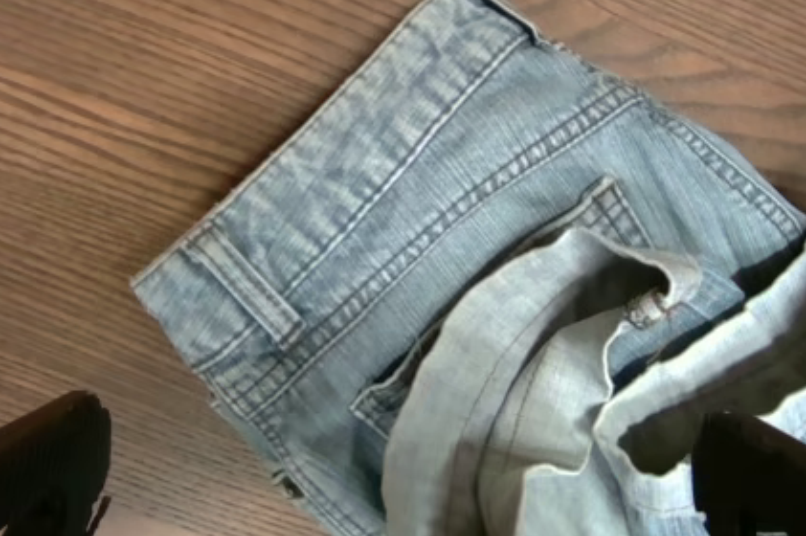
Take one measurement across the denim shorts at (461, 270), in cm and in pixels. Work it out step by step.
Actual span ≈ 19.6 cm
Edges: (265, 460), (644, 94)
Span in pixels = √((644 − 265)² + (460 − 94)²) = 527 px
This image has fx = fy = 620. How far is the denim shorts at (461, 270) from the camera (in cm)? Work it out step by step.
Depth = focal length × actual span ÷ span in pixels = 620 × 19.6 ÷ 527 = 23.1 cm
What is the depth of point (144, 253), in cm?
26.7
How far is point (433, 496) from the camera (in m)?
0.217
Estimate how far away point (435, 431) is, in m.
0.221
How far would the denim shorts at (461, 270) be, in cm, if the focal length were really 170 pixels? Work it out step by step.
Depth = focal length × actual span ÷ span in pixels = 170 × 19.6 ÷ 527 = 6.3 cm
